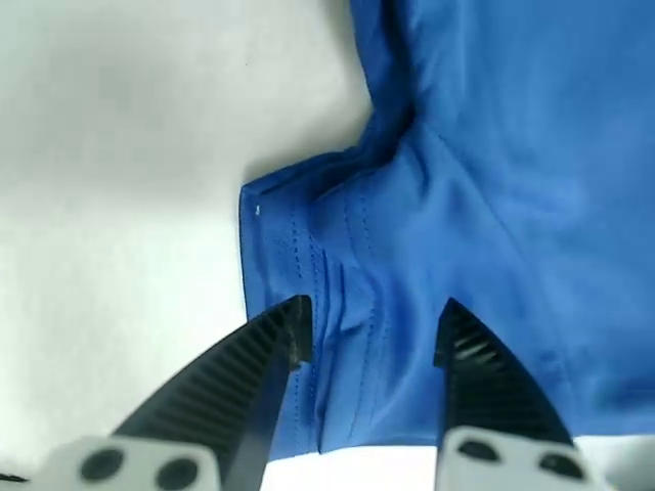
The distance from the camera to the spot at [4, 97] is 5.5 inches.
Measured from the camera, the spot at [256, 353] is 4.2 inches away.
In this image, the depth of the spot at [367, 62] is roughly 5.5 inches.
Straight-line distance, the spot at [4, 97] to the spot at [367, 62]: 4.3 inches.
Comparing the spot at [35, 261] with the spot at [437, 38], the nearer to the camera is the spot at [437, 38].
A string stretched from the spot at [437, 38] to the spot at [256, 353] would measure 4.0 inches.
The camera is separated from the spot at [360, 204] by 5.8 inches.
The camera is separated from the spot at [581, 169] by 6.2 inches.
